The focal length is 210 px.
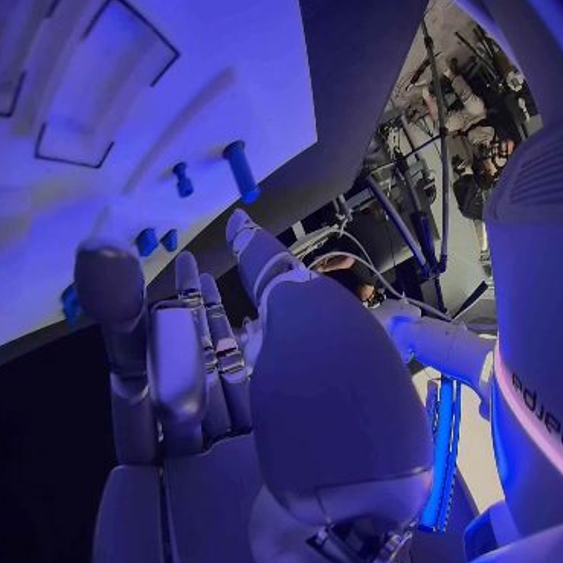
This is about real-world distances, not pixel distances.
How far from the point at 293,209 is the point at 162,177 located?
0.410 m

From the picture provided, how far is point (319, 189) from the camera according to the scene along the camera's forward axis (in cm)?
48.5

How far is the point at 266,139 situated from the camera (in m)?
0.192

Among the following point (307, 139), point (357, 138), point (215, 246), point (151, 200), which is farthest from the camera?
point (215, 246)

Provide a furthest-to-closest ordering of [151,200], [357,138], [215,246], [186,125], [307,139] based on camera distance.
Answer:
[215,246], [357,138], [307,139], [151,200], [186,125]

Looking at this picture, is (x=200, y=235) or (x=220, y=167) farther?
(x=200, y=235)

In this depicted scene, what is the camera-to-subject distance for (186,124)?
117 mm

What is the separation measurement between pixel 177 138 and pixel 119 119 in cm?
5.3

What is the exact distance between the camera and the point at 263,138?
18.7cm

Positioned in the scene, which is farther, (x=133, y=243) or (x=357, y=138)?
(x=357, y=138)

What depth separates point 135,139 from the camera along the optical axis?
3.95 inches

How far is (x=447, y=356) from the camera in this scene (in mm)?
320

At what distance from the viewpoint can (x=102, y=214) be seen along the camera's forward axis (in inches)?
5.05

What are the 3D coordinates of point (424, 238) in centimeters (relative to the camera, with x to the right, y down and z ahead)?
(47.2, -12.3, 58.6)

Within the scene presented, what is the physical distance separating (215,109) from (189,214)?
0.131m

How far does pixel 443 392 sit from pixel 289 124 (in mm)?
716

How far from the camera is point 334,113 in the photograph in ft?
0.709

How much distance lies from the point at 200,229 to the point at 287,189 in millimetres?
172

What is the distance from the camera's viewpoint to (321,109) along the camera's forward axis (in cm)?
19.7

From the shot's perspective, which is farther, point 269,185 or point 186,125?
point 269,185

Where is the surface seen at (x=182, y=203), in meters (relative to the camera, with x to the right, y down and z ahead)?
(-0.103, -0.068, 0.197)

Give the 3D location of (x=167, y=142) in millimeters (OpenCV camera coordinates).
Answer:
(-78, -80, 119)

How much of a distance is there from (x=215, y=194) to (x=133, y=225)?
0.098 m
